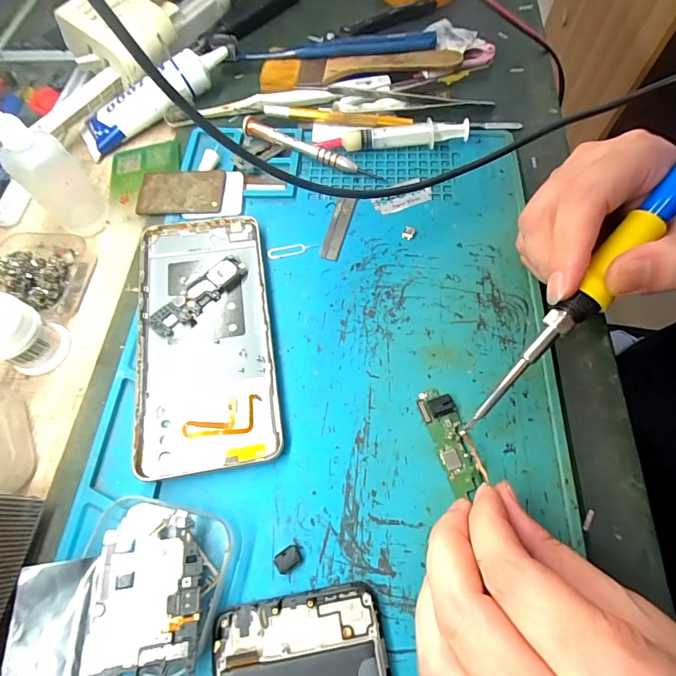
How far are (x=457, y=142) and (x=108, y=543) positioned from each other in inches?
12.78

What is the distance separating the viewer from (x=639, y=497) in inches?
7.40

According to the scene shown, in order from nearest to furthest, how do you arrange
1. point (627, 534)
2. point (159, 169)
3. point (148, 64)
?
1. point (148, 64)
2. point (627, 534)
3. point (159, 169)

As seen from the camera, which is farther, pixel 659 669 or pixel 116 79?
pixel 116 79

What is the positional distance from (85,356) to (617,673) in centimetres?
28.3

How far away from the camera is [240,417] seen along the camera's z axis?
8.37 inches

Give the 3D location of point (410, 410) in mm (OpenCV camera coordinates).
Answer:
(40, 40, 212)

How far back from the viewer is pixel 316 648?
16.6 centimetres

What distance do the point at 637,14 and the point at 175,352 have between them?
35.22 inches

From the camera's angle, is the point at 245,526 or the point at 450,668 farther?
the point at 245,526

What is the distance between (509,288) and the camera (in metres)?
0.239

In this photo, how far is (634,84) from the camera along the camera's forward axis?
2.217 feet

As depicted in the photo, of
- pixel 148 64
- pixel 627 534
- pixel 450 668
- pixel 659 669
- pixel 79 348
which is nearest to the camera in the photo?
pixel 659 669

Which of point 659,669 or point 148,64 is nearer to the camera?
point 659,669

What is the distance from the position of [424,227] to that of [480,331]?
0.084 m

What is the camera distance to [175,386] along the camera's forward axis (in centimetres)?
21.9

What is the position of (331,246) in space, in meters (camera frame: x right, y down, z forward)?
(-0.005, -0.061, 0.259)

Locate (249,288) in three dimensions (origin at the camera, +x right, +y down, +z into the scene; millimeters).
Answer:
(-56, -32, 246)

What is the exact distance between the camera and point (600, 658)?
0.111 m

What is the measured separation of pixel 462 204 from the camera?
0.269 metres

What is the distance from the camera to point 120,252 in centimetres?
26.9

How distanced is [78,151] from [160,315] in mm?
194
